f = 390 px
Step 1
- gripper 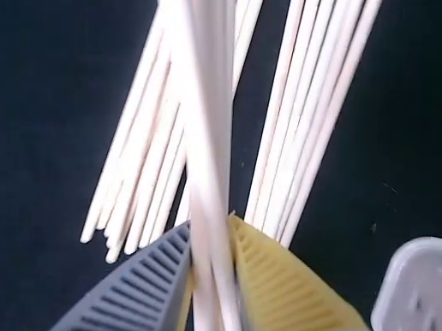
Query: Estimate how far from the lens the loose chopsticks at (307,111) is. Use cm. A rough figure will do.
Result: 18
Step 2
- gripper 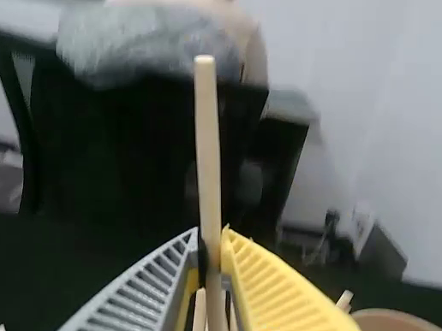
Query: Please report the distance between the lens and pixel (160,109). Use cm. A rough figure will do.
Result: 59
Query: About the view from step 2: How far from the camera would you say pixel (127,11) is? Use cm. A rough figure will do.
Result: 49
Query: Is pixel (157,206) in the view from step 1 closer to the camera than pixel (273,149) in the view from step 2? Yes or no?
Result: yes
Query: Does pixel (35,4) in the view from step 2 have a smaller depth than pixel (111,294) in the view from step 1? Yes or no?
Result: no
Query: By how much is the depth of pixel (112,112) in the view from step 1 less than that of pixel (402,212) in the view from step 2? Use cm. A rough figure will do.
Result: 111
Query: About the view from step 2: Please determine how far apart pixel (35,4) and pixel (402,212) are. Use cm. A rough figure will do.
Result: 160
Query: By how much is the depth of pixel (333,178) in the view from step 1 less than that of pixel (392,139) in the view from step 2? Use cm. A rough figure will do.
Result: 123
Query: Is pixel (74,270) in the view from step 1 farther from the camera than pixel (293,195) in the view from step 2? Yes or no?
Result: no
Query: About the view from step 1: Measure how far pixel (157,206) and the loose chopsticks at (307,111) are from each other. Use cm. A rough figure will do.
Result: 9
